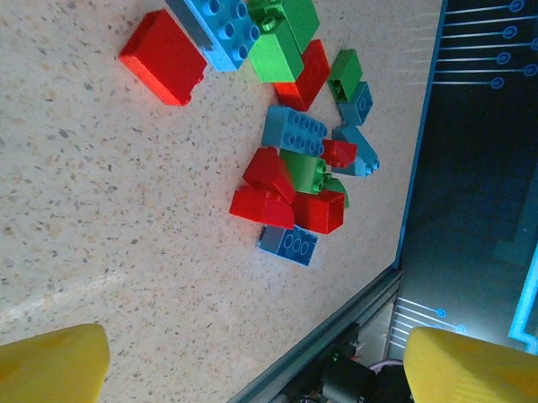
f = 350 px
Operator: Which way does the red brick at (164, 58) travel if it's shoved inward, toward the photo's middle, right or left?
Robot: Right.
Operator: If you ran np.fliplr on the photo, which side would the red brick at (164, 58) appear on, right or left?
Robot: Right.
